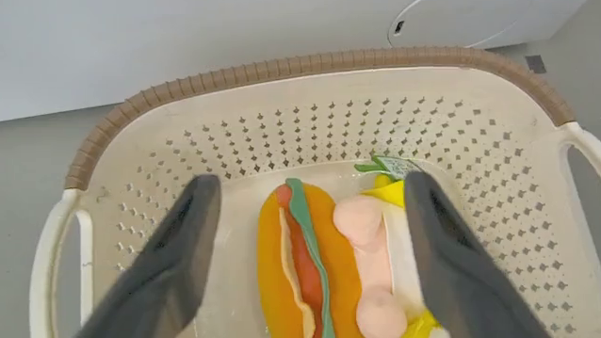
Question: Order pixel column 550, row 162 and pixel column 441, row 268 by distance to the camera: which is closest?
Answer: pixel column 441, row 268

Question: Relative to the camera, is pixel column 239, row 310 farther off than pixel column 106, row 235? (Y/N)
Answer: Y

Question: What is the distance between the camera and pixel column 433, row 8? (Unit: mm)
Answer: 337

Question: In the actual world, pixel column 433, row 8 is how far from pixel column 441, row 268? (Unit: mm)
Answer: 300

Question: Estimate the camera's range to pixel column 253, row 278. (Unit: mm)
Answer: 390

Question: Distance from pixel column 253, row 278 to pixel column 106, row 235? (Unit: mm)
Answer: 141

